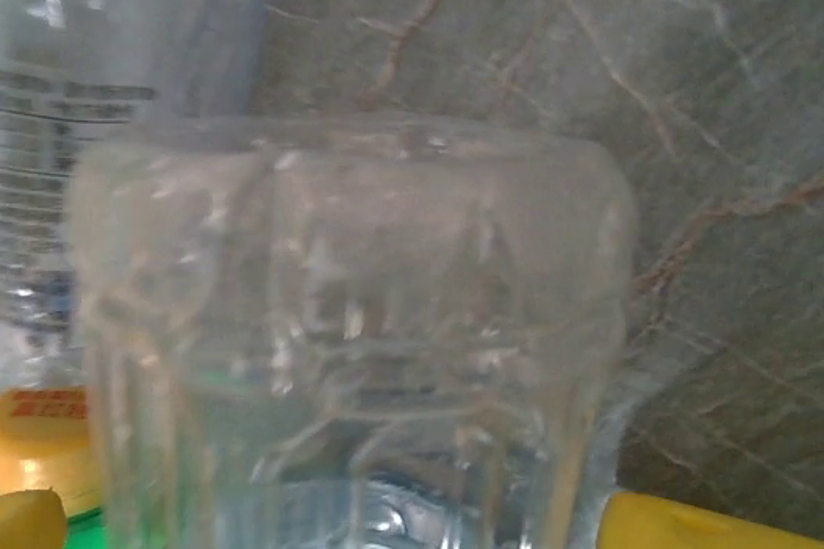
(1) If arms enter from the left and right edges of the photo and the nearer arm always does the grasp, should the left arm take the bottle near (x=32, y=434)?
Solution: Yes.
(2) Is nudging the bottle near (x=32, y=434) to the left in the camera frame the way to close the gap between it and the gripper?
Solution: No.
